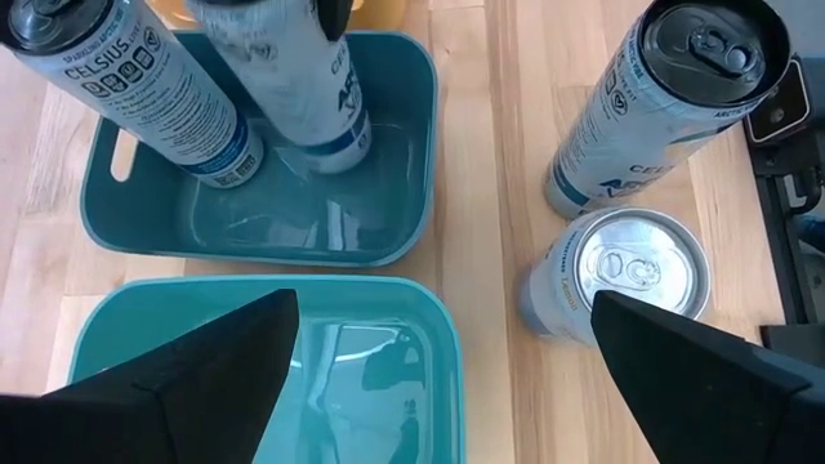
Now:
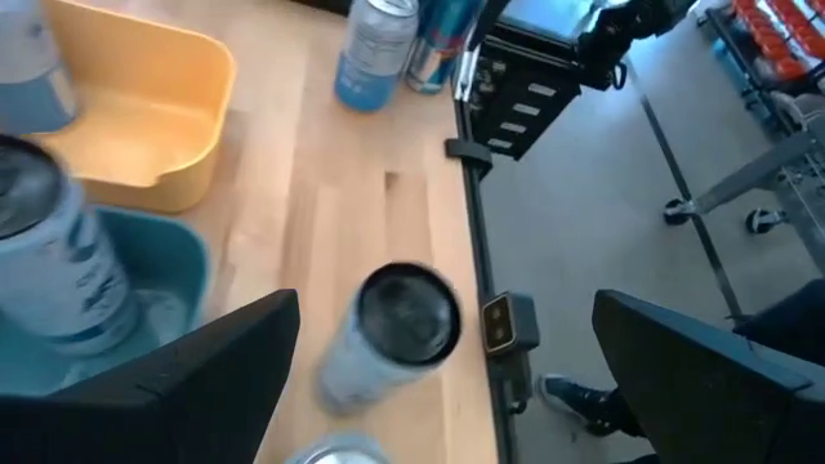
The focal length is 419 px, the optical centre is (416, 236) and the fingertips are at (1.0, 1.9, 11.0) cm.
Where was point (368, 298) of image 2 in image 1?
[650, 34]
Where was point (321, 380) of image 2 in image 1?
[558, 186]
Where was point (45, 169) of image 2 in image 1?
out of view
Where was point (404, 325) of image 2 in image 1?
[704, 60]
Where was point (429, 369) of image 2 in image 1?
[742, 112]
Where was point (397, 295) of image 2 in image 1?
[692, 27]
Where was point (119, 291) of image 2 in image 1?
[358, 93]
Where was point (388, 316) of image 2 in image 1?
[680, 54]
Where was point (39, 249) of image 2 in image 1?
[303, 9]
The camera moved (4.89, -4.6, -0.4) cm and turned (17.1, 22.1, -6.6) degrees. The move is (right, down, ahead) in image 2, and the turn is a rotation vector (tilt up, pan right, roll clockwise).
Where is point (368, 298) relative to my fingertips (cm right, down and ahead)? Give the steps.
Same point in image 1: (650, 34)
Lens distortion: small
Without the rotation = (650, 34) rotated by (-17.1, -22.1, 6.6) degrees = (468, 202)
Parallax in x = 468 - 368 = 100 px
Pixels from centre = 468 - 416 = 52 px
Depth = (focal length · move right - pixels from centre · move ahead) / parallax = (419 · 4.89 - 52 · (-0.4)) / 100 = (2048.91 - (-20.8)) / 100 = 2069.71 / 100 = 20.7 cm
Right of the camera = (x - centre x) · depth / focal length = (368 - 416) · 20.7 / 419 = -2.4 cm
Down from the camera = (y - centre y) · depth / focal length = (298 - 236) · 20.7 / 419 = 3.1 cm
From the fingertips = (right, down, depth) - fingertips = (-2.4, 3.1, 20.7) - (1.0, 1.9, 11.0) = (-3.4, 1.2, 9.7) cm
Between the fingers? no
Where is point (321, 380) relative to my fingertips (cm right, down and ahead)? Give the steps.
Same point in image 1: (558, 186)
Lens distortion: small
Without the rotation = (558, 186) rotated by (-17.1, -22.1, 6.6) degrees = (389, 320)
Parallax in x = 389 - 321 = 68 px
Pixels from centre = 389 - 416 = -27 px
Depth = (focal length · move right - pixels from centre · move ahead) / parallax = (419 · 4.89 - (-27) · (-0.4)) / 68 = (2048.91 - 10.8) / 68 = 2038.11 / 68 = 30.0 cm
Right of the camera = (x - centre x) · depth / focal length = (321 - 416) · 30.0 / 419 = -6.8 cm
Down from the camera = (y - centre y) · depth / focal length = (380 - 236) · 30.0 / 419 = 10.3 cm
From the fingertips = (right, down, depth) - fingertips = (-6.8, 10.3, 30.0) - (1.0, 1.9, 11.0) = (-7.8, 8.4, 19.0) cm
Between the fingers? no
